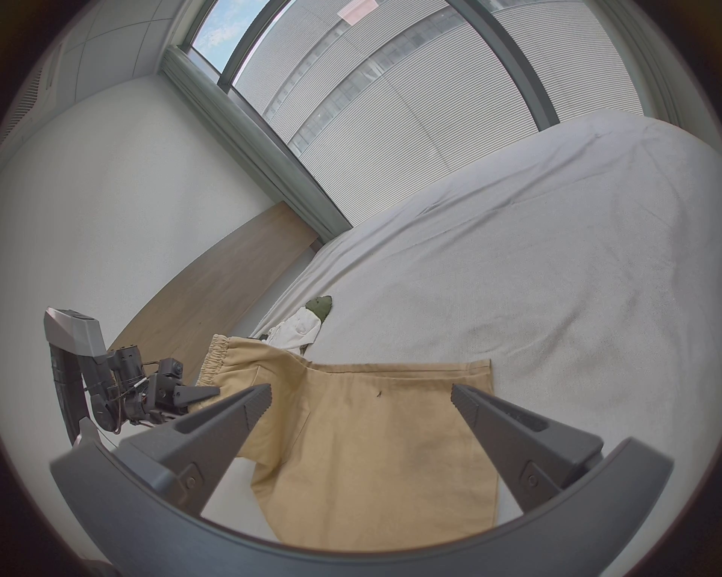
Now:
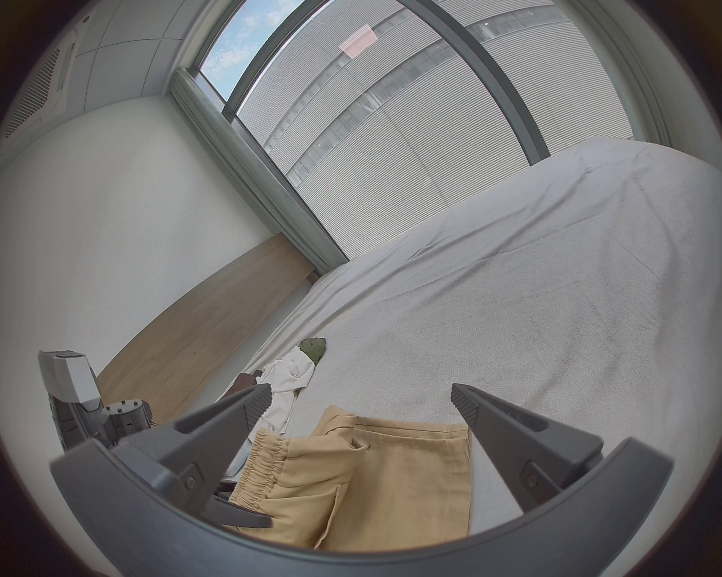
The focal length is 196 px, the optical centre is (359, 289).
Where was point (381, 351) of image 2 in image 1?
[390, 301]
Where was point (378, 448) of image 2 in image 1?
[390, 393]
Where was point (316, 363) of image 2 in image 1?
[322, 320]
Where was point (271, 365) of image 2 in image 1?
[277, 327]
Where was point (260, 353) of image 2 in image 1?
[266, 319]
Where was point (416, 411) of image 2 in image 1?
[430, 352]
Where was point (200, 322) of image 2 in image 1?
[205, 293]
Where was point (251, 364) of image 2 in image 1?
[257, 330]
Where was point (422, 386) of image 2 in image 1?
[435, 328]
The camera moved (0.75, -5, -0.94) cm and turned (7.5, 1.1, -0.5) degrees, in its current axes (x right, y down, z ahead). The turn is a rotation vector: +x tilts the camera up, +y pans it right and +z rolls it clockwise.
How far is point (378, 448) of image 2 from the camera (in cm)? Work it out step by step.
Match in image 1: (390, 393)
Lens distortion: too large to triangulate
Depth by eye ≈ 19.7 cm
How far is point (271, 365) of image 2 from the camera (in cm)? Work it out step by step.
Match in image 1: (277, 327)
Lens distortion: too large to triangulate
Depth by eye ≈ 57.8 cm
